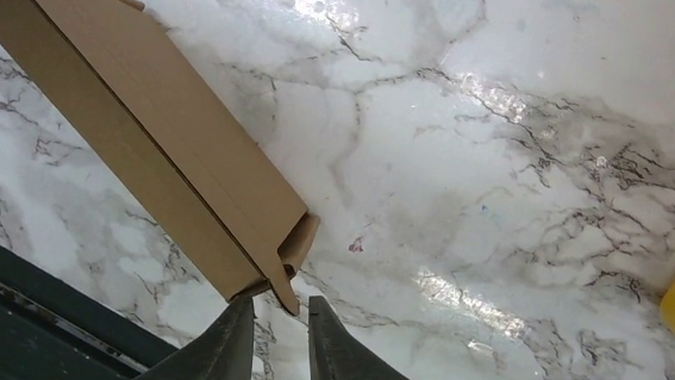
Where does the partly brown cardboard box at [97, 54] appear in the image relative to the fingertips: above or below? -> above
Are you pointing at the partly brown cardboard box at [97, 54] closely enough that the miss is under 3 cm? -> no
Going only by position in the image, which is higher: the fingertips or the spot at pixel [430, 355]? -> the fingertips
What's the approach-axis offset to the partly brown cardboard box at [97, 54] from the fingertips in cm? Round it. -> 6 cm
